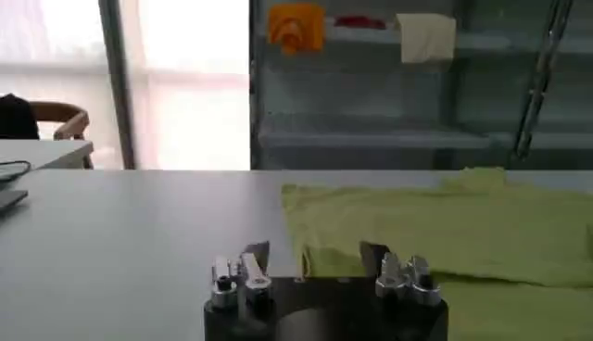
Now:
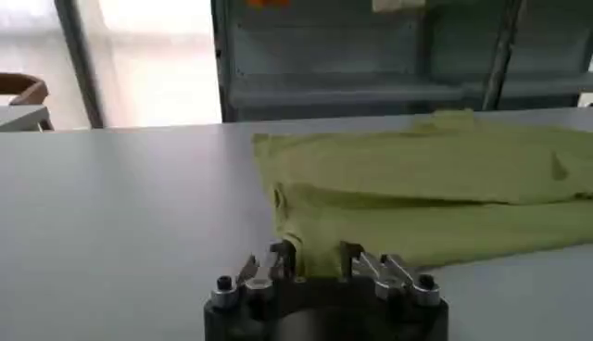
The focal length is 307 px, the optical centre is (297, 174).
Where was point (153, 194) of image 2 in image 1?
[185, 247]
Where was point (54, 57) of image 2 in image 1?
[98, 90]
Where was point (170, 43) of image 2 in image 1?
[204, 81]
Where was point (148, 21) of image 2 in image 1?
[186, 61]
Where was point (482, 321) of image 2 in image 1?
out of view
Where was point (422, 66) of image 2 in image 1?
[447, 112]
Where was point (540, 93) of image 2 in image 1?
[573, 145]
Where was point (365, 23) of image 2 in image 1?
[392, 70]
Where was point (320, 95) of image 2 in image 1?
[345, 139]
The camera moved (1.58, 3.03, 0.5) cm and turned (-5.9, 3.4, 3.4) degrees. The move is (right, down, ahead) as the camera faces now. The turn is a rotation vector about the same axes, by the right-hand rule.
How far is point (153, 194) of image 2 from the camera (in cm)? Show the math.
Match in image 1: (185, 247)
Lens distortion: small
Without the rotation = (185, 247) rotated by (5.9, -3.4, -3.4) degrees = (170, 223)
Disparity in y = 223 - 194 = 29 px
Pixels from centre = 223 - 174 = 49 px
Depth = (focal length · move down - pixels from centre · move ahead) / disparity = (307 · 3.03 - 49 · 0.5) / 29 = (930.21 - 24.5) / 29 = 905.71 / 29 = 31.2 cm
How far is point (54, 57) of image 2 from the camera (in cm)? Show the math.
Match in image 1: (98, 90)
Lens distortion: small
Without the rotation = (98, 90) rotated by (5.9, -3.4, -3.4) degrees = (58, 64)
Disparity in y = 64 - 57 = 7 px, too small to triangulate
Depth by eye ≈ 144.9 cm
